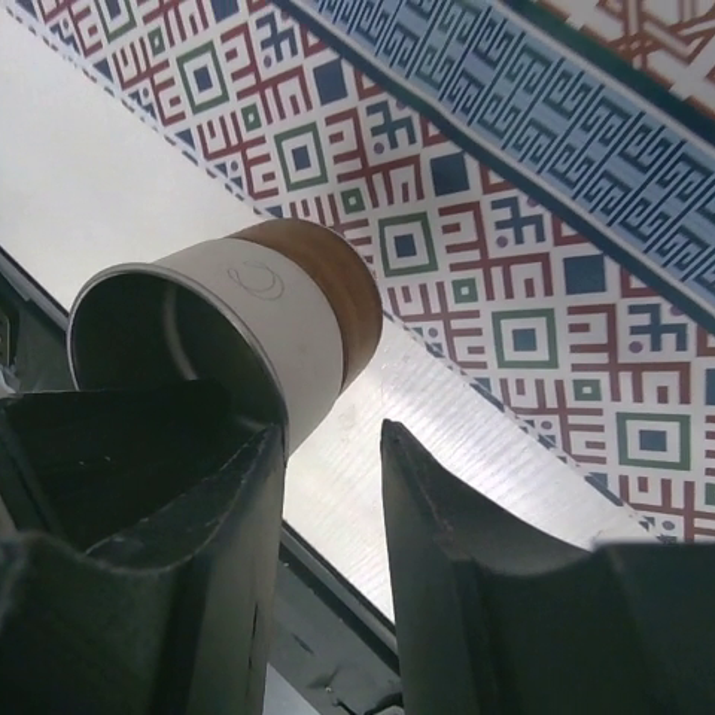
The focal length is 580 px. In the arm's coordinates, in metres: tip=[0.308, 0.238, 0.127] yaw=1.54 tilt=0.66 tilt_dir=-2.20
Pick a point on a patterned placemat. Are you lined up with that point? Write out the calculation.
Patterned placemat: at (623, 386)
Going straight down, the gripper lands at: (489, 287)
Error right in the picture ≈ 0.057 m
Error up in the picture ≈ -0.027 m
Picture right, in the arm's axes = (cos(yaw), sin(yaw)) = (cos(1.54), sin(1.54)) = (0.031, 1.000)
Picture up, in the arm's axes = (-sin(yaw), cos(yaw)) = (-1.000, 0.031)
Move = error right × picture right + error up × picture up = 0.057 × (0.031, 1.000) + (-0.027) × (-1.000, 0.031) = (0.029, 0.056) m
Target = tip + move = (0.308, 0.238) + (0.029, 0.056) = (0.337, 0.294) m
Distance to move = √(0.029² + 0.056²) = 0.063 m
Lined up (within 0.02 m)? 0.063 ≥ 0.02, so no
